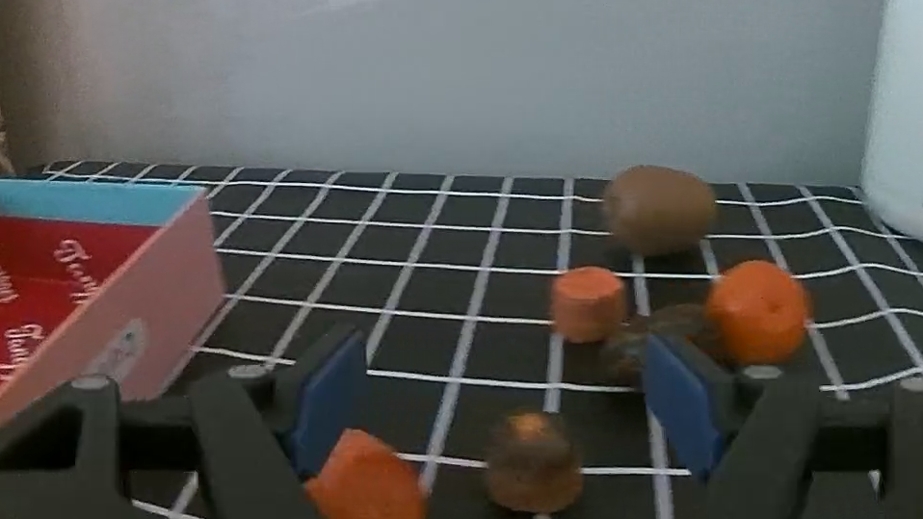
**Question:** Scanning the photo bottom row first and moving up, which gets encountered later, the brown oval kiwi located at (660, 210) or the orange cut chunk located at (368, 486)? Answer in JSON.
**Answer:** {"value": "the brown oval kiwi"}

**Question:** If the orange cut chunk located at (368, 486) is dragged toward the brown oval kiwi located at (660, 210), which side of the orange cut chunk located at (368, 486) trails, right or left? Answer in JSON.
**Answer:** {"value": "left"}

**Question:** If the photo were flipped upside down, which of the orange cut chunk located at (368, 486) or the brown oval kiwi located at (660, 210) would end up nearer the bottom edge? Answer in JSON.
**Answer:** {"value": "the brown oval kiwi"}

**Question:** To wedge a folded napkin into the gap between the brown oval kiwi located at (660, 210) and the orange cut chunk located at (368, 486), which side of the brown oval kiwi located at (660, 210) should it go against, from the camera's view: left or right? Answer in JSON.
**Answer:** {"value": "left"}

**Question:** To push the cloth located at (895, 321) aside, should the gripper travel along the right or left part of the frame? Answer in JSON.
**Answer:** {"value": "right"}

